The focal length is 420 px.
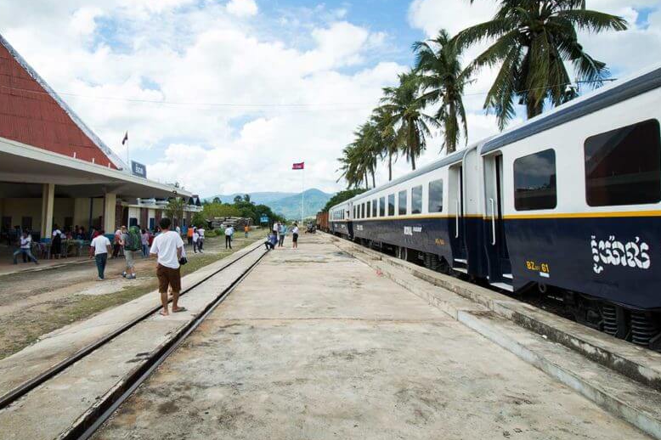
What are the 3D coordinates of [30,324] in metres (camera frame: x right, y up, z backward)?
(-5.09, -1.76, -6.83)

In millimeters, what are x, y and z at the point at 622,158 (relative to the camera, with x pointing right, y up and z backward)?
(3092, 666, -4716)

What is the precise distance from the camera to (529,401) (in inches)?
154

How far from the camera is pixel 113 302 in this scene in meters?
8.66

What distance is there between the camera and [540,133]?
6.28 m

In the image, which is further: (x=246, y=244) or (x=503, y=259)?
(x=246, y=244)

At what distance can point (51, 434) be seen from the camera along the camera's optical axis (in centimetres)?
297

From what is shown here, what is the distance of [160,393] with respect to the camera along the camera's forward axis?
3882mm

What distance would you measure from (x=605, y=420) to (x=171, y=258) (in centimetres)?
612

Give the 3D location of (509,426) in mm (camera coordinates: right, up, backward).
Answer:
(1363, -1588, -3433)

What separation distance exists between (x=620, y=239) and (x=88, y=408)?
5.32 meters

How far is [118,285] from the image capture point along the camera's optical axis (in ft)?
36.3

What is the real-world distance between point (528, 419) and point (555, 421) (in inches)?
7.4

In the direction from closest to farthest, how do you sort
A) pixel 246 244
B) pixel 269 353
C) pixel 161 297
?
pixel 269 353, pixel 161 297, pixel 246 244

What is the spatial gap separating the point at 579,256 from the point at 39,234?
106 ft

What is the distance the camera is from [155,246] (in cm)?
707

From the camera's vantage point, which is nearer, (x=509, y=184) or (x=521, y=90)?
(x=509, y=184)

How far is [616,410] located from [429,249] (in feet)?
27.2

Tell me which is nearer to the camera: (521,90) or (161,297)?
(161,297)

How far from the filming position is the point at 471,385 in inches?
168

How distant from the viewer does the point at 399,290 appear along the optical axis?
10.2 m

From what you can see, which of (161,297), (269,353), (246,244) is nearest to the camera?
(269,353)

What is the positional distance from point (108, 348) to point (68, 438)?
2.30 metres
